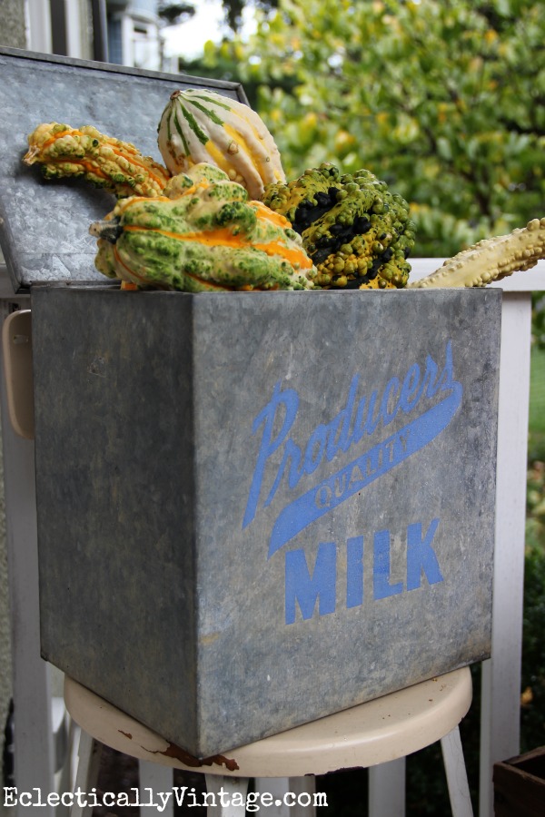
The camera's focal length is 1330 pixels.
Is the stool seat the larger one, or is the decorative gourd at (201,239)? The stool seat
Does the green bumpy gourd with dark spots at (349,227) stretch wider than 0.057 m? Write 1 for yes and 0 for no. 1
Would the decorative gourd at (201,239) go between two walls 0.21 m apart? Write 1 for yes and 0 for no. 1
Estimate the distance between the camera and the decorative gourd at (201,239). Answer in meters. ~0.973 m
